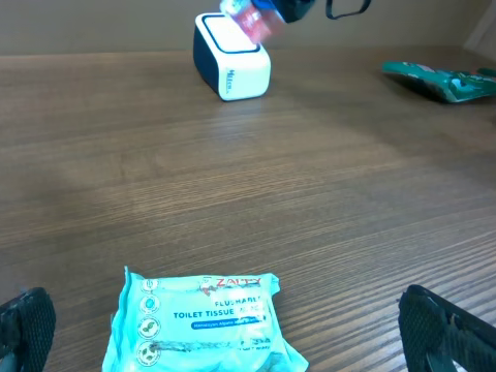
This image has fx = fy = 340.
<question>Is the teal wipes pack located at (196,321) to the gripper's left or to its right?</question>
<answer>Left</answer>
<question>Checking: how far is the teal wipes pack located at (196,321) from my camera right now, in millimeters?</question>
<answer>About 220mm</answer>
